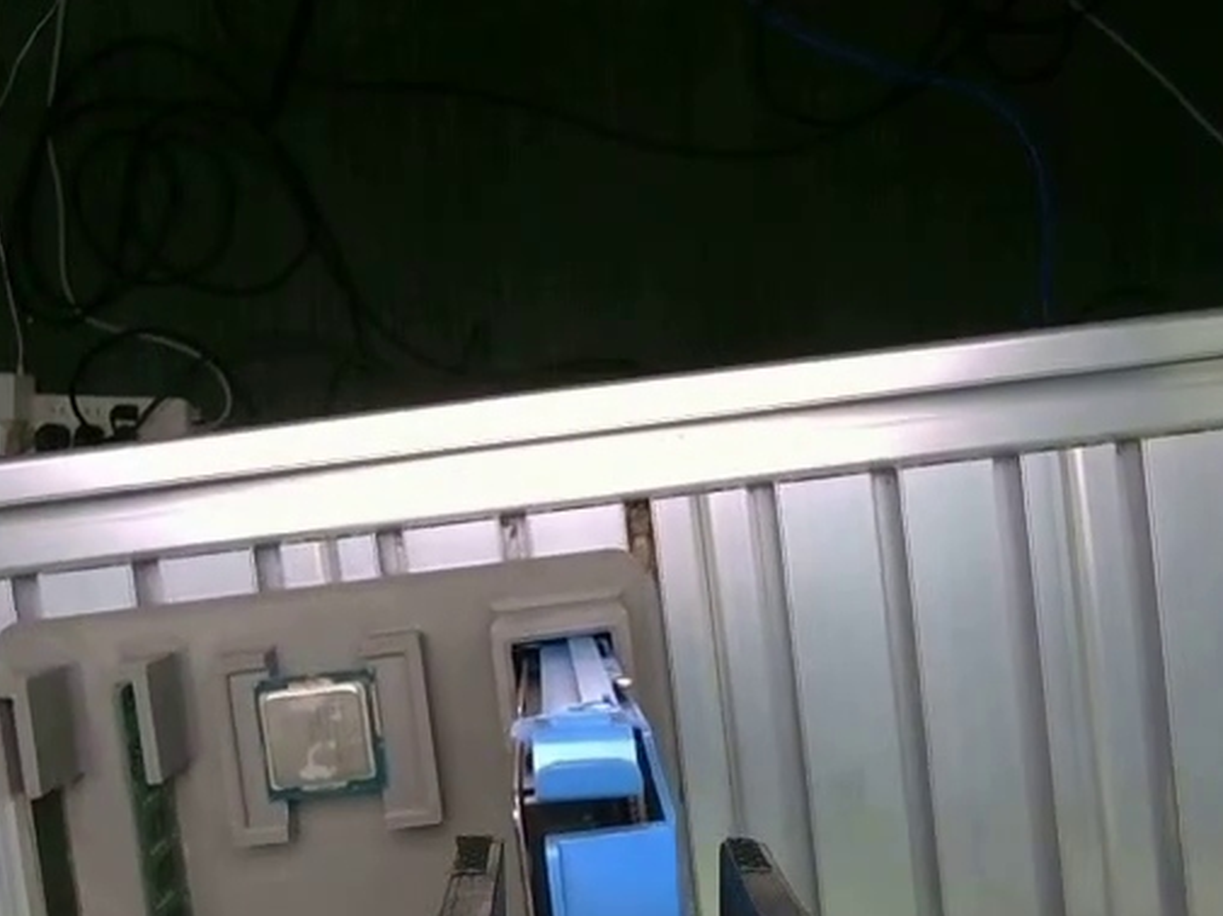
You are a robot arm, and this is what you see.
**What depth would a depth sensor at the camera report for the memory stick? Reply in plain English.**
It's 28.4 cm away.

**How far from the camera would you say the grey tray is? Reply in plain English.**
The depth is 29.9 cm.

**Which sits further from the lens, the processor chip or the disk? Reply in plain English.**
The processor chip, it's more distant.

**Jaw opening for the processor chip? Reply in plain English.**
Around 3.6 cm, I'd say.

